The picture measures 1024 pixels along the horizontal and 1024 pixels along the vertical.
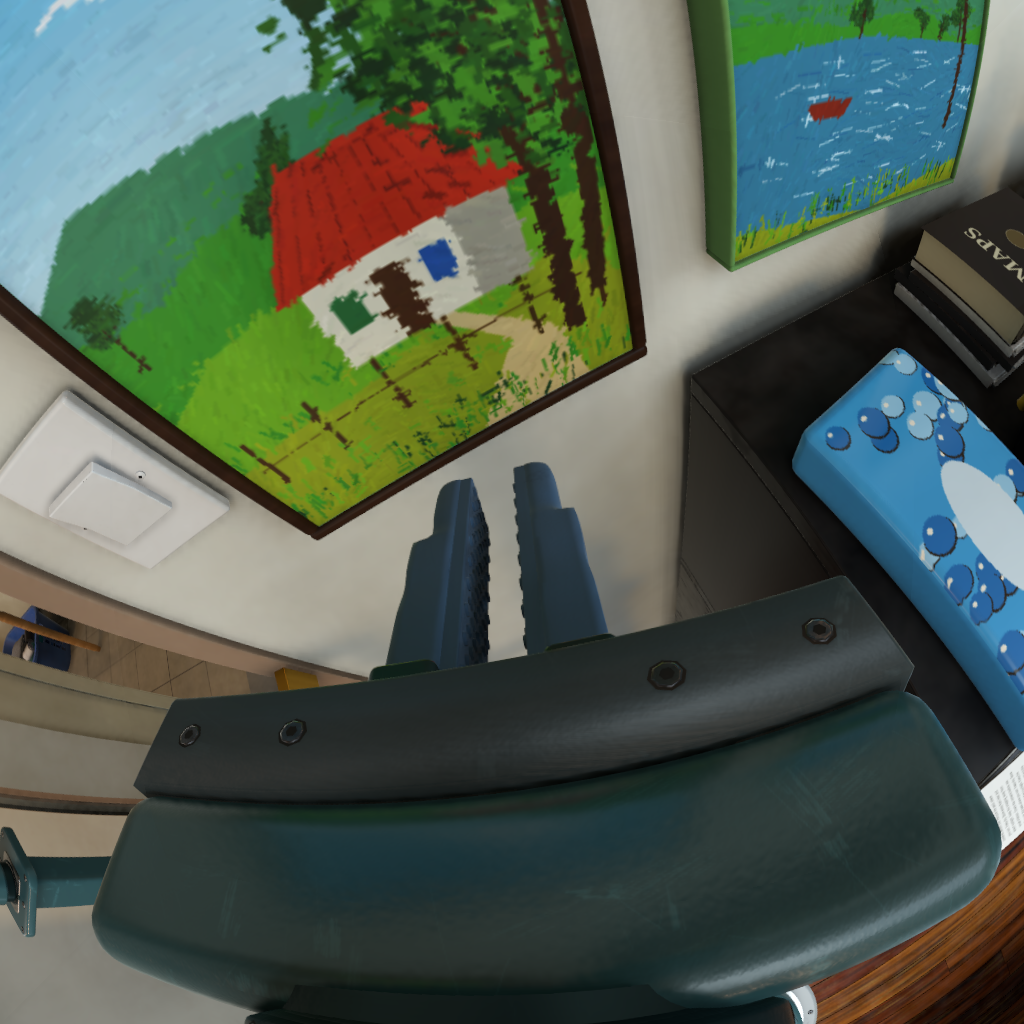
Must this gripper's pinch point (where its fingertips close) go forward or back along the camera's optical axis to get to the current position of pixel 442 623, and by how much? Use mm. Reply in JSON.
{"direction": "back", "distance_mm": 58}

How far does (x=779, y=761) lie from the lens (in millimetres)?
42

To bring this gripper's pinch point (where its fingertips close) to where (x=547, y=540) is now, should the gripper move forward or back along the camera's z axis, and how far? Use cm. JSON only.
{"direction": "back", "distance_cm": 4.3}

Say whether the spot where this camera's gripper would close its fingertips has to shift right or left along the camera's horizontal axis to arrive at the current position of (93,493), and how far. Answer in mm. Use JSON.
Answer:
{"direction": "left", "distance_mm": 199}

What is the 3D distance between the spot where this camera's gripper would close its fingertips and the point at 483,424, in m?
0.134

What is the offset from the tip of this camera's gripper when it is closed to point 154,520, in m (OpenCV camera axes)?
(-0.189, 0.008, 0.077)

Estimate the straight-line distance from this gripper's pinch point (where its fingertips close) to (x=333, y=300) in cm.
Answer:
10.6

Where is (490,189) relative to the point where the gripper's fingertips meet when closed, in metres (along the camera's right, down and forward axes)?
(-0.005, -0.118, 0.014)

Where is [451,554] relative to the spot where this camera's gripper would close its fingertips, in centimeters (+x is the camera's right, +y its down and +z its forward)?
(-1.0, 1.3, -3.7)

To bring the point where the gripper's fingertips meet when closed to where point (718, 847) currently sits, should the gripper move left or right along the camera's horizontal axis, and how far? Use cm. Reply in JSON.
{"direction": "right", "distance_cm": 2.2}

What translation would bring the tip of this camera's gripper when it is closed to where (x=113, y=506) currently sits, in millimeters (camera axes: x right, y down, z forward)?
(-200, 1, 53)

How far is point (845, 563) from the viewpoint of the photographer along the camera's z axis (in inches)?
9.87

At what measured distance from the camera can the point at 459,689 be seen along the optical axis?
63 millimetres

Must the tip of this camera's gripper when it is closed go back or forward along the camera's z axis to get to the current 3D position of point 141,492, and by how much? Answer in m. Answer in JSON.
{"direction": "forward", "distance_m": 0.057}

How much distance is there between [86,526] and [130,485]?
42 millimetres

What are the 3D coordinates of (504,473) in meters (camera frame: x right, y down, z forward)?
(-0.005, -0.027, 0.364)

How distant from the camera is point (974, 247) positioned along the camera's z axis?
0.741 feet

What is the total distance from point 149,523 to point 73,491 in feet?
0.173

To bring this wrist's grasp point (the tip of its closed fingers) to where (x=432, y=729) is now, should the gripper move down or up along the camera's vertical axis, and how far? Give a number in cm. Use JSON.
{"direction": "down", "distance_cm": 3.0}

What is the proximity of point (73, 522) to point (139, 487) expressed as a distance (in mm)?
45
